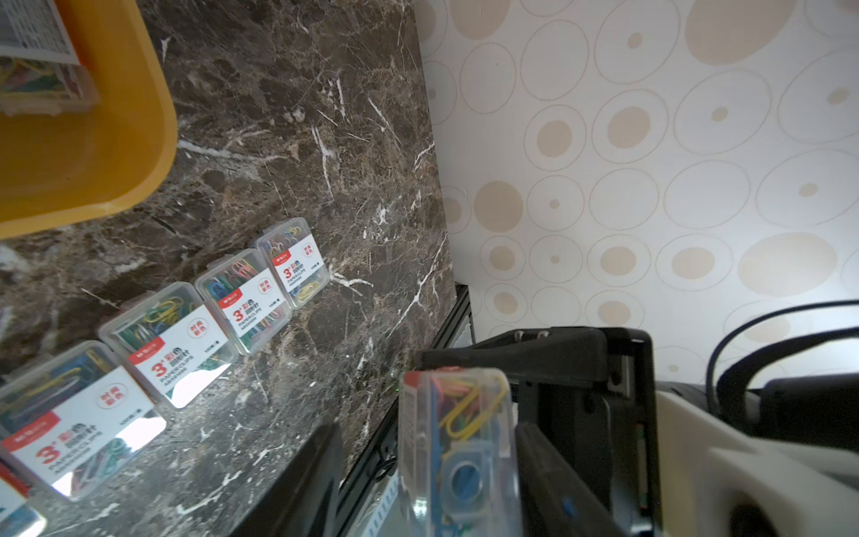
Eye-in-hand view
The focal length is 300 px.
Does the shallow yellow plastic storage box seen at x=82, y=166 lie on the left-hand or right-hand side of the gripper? Left
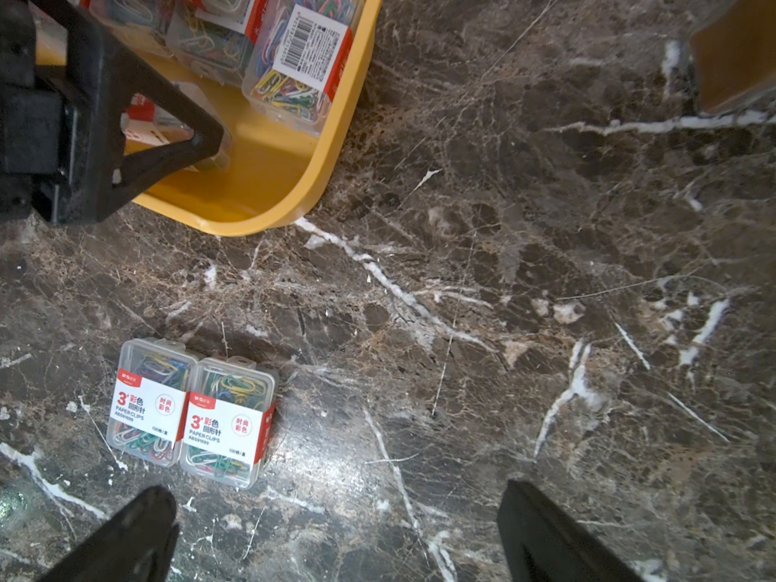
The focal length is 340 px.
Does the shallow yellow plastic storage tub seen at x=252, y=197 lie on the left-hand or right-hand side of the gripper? Left
